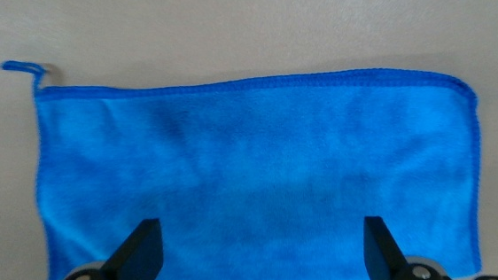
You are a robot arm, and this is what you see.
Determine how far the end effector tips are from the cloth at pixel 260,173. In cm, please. around 6.7 cm
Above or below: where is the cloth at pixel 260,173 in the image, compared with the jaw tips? above
